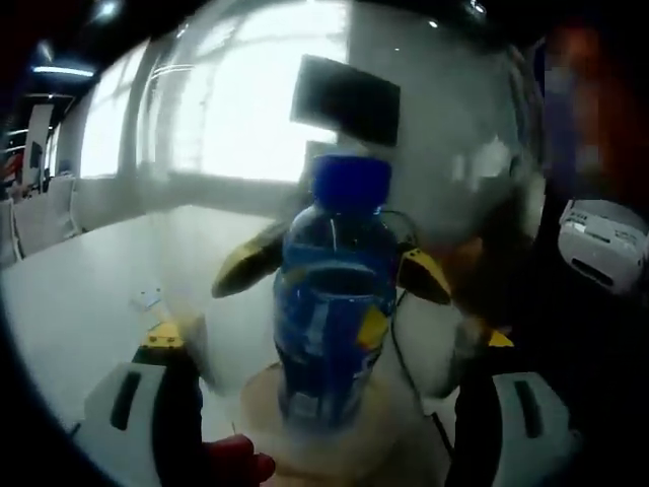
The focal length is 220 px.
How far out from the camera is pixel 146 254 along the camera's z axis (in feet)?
1.350

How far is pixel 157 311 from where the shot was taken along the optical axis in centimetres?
24.5

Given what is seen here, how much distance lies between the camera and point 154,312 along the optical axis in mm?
240

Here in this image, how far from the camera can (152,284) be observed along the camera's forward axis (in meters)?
0.305
